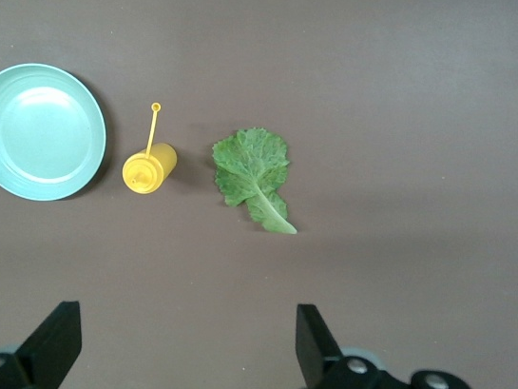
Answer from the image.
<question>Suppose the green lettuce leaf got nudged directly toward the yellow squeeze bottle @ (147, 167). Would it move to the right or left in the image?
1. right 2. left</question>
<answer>2. left</answer>
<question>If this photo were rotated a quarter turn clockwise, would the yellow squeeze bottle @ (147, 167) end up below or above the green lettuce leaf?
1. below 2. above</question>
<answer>2. above</answer>
